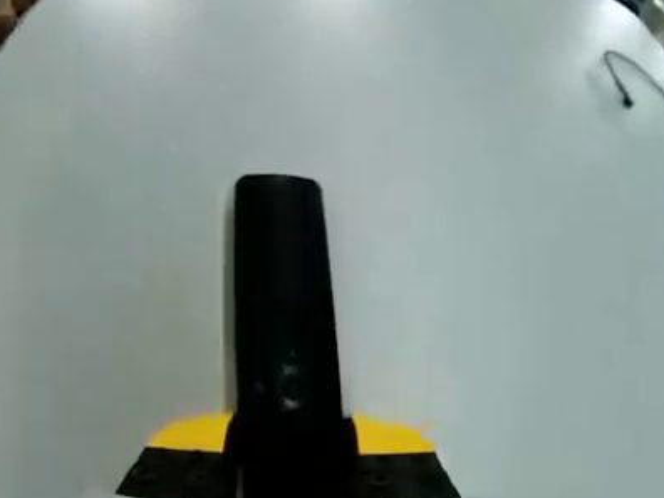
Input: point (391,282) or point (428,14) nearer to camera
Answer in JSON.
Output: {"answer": "point (391,282)"}
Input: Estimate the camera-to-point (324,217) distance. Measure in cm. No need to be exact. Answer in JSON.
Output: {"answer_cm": 14}
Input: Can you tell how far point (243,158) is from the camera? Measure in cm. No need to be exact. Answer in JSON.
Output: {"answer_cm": 16}
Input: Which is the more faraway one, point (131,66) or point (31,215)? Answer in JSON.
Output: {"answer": "point (131,66)"}
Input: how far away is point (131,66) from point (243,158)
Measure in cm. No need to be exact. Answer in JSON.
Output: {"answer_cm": 11}
